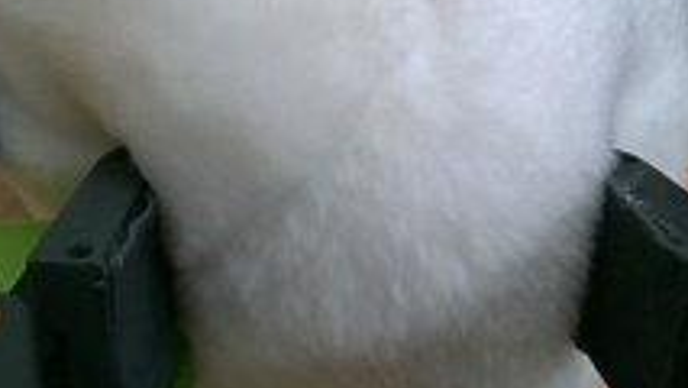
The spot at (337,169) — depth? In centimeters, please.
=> 8.7 cm
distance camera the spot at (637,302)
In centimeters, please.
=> 7.9 cm
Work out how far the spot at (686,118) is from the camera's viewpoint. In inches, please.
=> 4.7 in
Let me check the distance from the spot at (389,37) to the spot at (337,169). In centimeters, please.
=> 1.7 cm
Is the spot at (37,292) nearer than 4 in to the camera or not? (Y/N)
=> Y
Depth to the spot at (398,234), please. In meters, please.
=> 0.088 m
